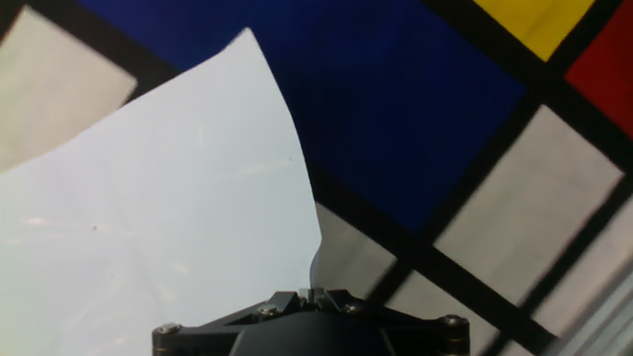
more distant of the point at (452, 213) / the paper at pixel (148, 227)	point at (452, 213)
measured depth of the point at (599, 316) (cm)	43
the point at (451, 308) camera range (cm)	41
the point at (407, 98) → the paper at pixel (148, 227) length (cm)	22
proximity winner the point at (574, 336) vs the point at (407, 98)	point at (407, 98)
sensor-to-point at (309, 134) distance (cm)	37
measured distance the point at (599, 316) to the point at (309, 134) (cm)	33
